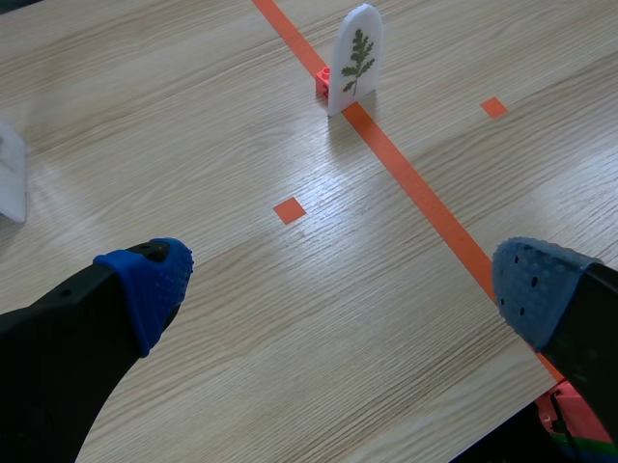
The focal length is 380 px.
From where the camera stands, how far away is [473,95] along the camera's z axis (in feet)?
1.17

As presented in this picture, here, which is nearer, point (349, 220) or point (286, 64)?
point (349, 220)

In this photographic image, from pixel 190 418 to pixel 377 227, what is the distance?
0.20m

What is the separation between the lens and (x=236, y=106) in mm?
364

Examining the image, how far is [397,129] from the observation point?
345mm

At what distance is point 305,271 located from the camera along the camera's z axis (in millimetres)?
296

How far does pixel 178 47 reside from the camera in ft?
1.31

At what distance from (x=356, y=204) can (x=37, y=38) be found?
1.327 feet

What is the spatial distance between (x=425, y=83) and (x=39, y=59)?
40.6 cm

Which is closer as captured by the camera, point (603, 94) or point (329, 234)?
point (329, 234)

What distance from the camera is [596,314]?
7.6 centimetres

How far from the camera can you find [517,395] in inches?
10.02

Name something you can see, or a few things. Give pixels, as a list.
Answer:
- red block (323,82)

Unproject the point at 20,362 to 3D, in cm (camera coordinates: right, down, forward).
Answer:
(-4.8, 2.0, 6.2)

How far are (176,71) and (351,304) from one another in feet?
0.97

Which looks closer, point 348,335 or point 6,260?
point 348,335

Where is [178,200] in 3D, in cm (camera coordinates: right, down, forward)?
(-11.6, -3.3, 32.6)

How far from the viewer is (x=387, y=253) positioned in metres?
0.30
